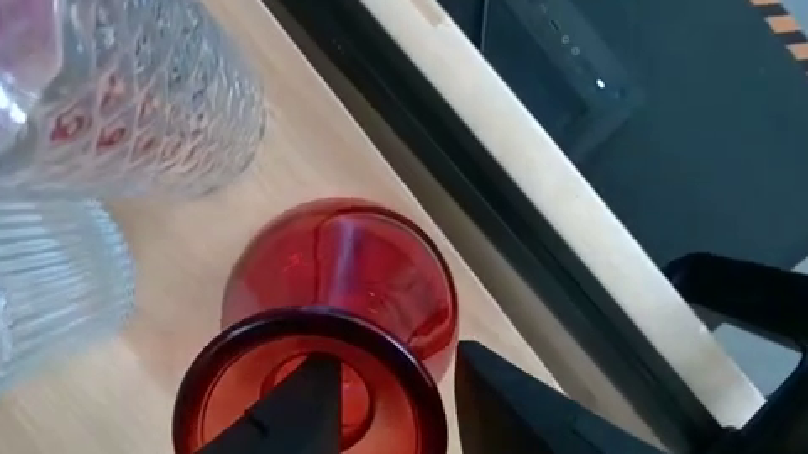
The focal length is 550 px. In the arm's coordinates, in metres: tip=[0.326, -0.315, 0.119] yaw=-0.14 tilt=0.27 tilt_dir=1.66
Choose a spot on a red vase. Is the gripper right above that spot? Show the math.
Red vase: at (340, 290)
Spot straight below the gripper: (400, 366)
Gap right in the picture ≈ -0.013 m
Gap up in the picture ≈ 0.014 m
Picture right, in the arm's axes = (cos(yaw), sin(yaw)) = (cos(-0.14), sin(-0.14)) = (0.990, -0.140)
Picture up, in the arm's axes = (-sin(yaw), cos(yaw)) = (0.140, 0.990)
Move = gap right * picture right + gap up * picture up = -0.013 * (0.990, -0.140) + 0.014 * (0.140, 0.990) = (-0.011, 0.016) m
Goal = tip + move = (0.326, -0.315) + (-0.011, 0.016) = (0.315, -0.299) m
Length of the move = sqrt((-0.011)^2 + 0.016^2) = 0.019 m
Lined up (within 0.02 m)? 0.019 < 0.02, so yes
